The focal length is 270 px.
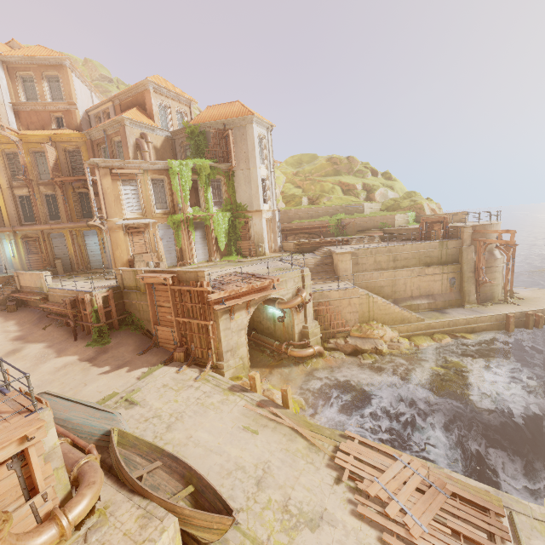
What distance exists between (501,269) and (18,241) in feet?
148

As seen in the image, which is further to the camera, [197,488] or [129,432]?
[129,432]

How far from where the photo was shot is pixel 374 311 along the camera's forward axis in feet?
68.5

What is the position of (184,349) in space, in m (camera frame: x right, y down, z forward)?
(-5.06, 4.42, 15.63)

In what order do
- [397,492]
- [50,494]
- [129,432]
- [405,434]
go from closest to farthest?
[50,494]
[397,492]
[129,432]
[405,434]

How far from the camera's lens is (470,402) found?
14.9 m

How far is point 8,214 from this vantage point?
2591 centimetres

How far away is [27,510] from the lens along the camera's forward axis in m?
5.92

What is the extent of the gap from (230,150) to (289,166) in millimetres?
22212

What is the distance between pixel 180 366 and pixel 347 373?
10643mm

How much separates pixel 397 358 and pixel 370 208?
19.0 meters

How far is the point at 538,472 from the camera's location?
11.2m

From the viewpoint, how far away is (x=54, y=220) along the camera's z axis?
26922 millimetres

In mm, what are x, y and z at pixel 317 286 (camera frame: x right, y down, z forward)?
(3558, 1118, 21688)

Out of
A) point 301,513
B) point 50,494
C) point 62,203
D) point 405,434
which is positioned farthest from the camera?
point 62,203

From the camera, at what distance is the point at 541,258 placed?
173ft

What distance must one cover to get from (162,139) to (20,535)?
2844cm

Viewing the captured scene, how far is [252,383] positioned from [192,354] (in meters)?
4.19

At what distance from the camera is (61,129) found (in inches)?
1078

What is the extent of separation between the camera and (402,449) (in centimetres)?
1277

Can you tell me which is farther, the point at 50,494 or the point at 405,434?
the point at 405,434

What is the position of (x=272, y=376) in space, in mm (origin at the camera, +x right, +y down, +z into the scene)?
(28, 6849, 17891)

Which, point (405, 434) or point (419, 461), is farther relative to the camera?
point (405, 434)
